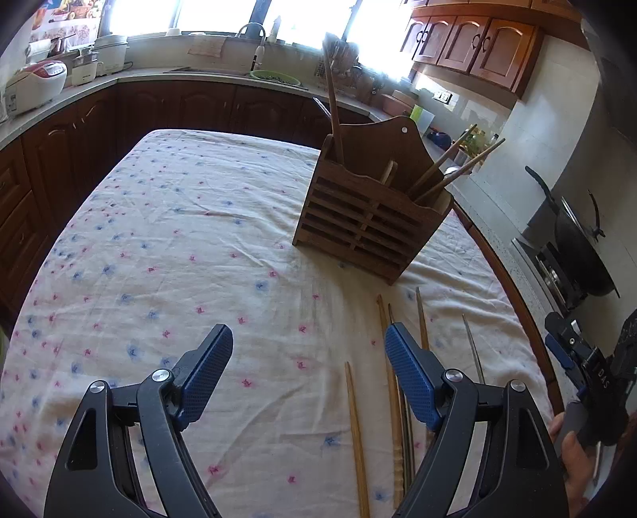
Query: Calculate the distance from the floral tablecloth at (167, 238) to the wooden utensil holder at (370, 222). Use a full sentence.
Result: Between the floral tablecloth at (167, 238) and the wooden utensil holder at (370, 222), the distance is 222 mm.
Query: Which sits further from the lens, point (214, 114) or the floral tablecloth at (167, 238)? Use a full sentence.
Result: Depth comparison of the floral tablecloth at (167, 238) and point (214, 114): the farther is point (214, 114).
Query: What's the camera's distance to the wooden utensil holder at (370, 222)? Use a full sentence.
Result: Seen from the camera, the wooden utensil holder at (370, 222) lies at a depth of 253 mm.
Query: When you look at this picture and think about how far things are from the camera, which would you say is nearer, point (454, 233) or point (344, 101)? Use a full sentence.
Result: Checking point (454, 233) against point (344, 101), the one with less depth is point (454, 233).
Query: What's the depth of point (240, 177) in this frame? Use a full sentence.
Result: From where the picture was taken, point (240, 177) is about 367 mm away.
